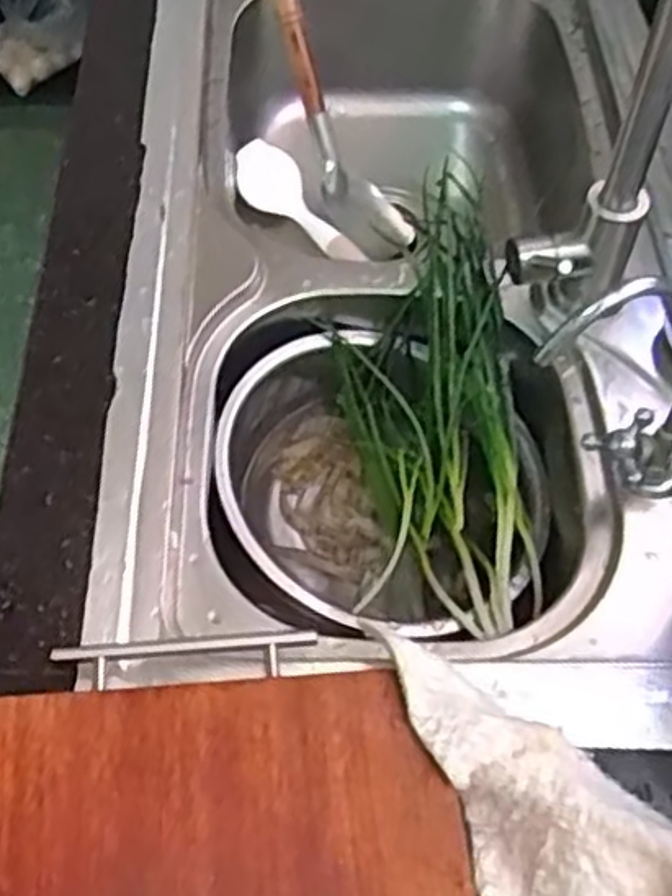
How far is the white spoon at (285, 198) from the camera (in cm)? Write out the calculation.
Opposite edges: (251, 141), (339, 261)
True span parallel to the image plane ≈ 14.8 cm
Span in pixels = √((339 - 251)² + (261 - 141)²) = 149 px
Focal length ≈ 1000 px
Depth = focal length × true span / span in pixels = 1000 × 14.8 / 149 = 99.3 cm
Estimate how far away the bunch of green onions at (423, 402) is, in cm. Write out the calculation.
Opposite edges: (444, 166), (502, 635)
True span parallel to the image plane ≈ 36.3 cm
Span in pixels = √((502 - 444)² + (635 - 166)²) = 473 px
Depth = focal length × true span / span in pixels = 1000 × 36.3 / 473 = 76.7 cm
